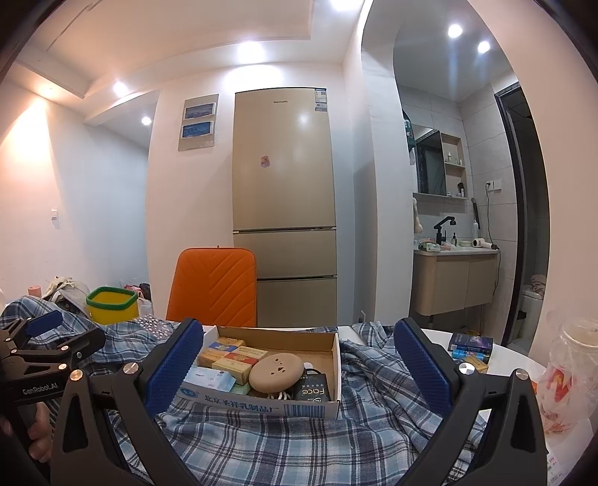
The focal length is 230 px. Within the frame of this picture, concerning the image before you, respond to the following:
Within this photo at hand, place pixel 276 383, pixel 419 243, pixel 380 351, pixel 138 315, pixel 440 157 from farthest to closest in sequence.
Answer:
pixel 440 157
pixel 419 243
pixel 138 315
pixel 380 351
pixel 276 383

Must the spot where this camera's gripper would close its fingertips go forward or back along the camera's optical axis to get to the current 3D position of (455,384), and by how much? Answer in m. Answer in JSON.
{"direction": "back", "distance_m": 0.074}

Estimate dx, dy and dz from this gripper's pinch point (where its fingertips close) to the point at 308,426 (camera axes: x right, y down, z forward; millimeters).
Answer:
(10, 164, 79)

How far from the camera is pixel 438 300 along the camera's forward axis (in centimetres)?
125.1

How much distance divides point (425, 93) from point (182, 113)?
2.219m

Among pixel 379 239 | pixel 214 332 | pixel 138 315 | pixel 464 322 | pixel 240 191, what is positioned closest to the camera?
pixel 214 332

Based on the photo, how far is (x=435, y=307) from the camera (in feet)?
4.129

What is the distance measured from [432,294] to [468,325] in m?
0.997

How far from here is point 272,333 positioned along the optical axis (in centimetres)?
40.7

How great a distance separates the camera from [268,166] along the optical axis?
1.084m

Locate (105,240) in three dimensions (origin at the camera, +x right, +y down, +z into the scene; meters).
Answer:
(-2.571, -0.154, 2.245)

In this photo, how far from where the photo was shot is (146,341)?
1.198ft

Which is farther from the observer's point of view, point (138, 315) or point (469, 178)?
point (469, 178)

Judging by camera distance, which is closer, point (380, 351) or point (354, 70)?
point (380, 351)

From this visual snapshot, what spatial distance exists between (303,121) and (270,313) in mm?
1018

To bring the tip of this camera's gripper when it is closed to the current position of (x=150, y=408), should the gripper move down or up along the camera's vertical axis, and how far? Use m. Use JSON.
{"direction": "down", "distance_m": 0.017}

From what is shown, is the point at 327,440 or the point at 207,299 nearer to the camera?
the point at 327,440

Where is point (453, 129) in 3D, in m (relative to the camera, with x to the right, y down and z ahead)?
(1.463, -1.161, 1.575)

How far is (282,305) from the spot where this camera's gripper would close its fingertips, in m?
1.050

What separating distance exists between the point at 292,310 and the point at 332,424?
95.7cm

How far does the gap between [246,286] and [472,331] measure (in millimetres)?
2066

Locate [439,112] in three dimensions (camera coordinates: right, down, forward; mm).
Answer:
(1325, -1313, 1561)

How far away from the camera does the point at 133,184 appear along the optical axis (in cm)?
270.2

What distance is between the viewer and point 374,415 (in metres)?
0.218

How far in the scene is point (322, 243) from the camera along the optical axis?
1129mm

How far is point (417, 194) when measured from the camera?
155.5 cm

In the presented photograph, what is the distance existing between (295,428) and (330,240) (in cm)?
97.1
